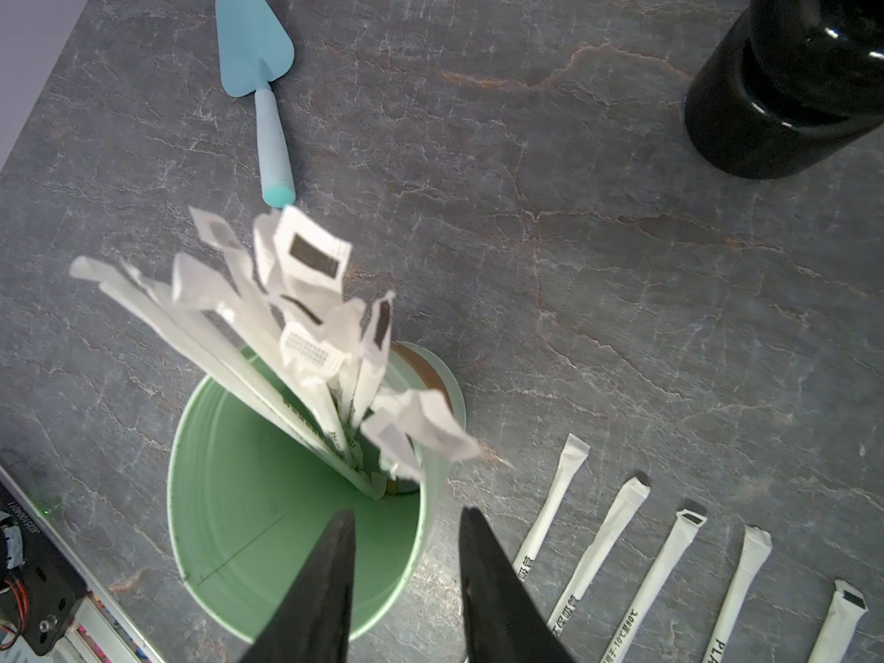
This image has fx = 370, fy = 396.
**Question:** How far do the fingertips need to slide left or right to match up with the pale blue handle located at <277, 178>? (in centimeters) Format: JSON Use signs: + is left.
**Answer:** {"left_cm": 10.1}

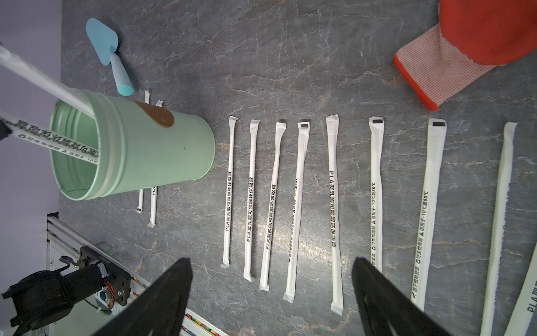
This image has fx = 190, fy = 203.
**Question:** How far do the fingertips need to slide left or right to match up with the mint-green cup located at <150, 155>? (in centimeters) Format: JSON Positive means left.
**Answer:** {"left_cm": 13.7}

